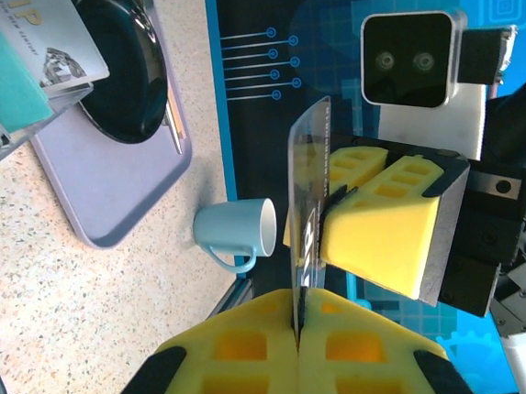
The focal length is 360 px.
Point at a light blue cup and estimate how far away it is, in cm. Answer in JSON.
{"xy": [235, 229], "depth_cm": 48.9}
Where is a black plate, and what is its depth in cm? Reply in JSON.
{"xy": [119, 60], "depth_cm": 34.5}
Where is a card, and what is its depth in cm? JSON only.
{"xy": [307, 197], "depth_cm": 8.7}
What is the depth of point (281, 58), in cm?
64.8
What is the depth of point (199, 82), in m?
0.55
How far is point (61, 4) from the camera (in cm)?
20.6
